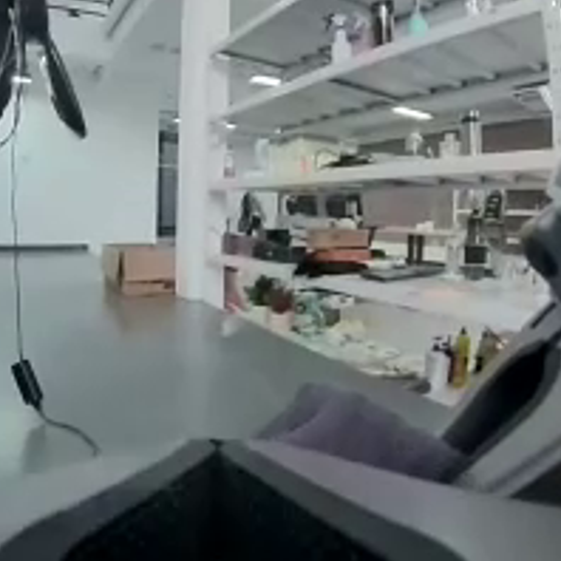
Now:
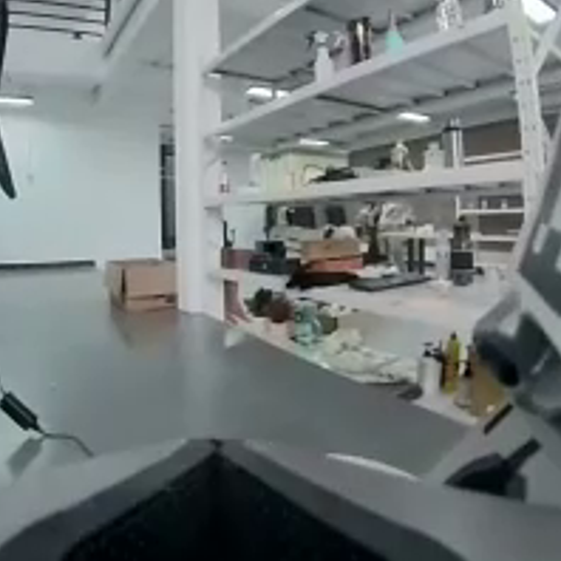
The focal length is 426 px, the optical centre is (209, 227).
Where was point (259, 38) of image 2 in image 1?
[271, 20]
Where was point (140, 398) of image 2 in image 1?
[140, 384]
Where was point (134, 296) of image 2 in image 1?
[131, 280]
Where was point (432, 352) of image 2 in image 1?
[441, 347]
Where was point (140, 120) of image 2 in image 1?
[140, 104]
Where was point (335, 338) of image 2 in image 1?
[338, 330]
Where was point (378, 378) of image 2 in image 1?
[384, 371]
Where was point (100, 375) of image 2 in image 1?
[97, 359]
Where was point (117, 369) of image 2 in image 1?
[115, 354]
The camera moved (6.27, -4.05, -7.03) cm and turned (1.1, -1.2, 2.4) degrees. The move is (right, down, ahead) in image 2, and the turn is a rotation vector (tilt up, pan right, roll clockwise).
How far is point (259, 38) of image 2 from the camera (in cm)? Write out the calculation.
In image 1: (271, 20)
Lens distortion: too large to triangulate
Estimated depth ~ 209.9 cm
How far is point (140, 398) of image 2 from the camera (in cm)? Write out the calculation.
In image 1: (140, 384)
Lens distortion: too large to triangulate
Estimated depth ~ 140.6 cm
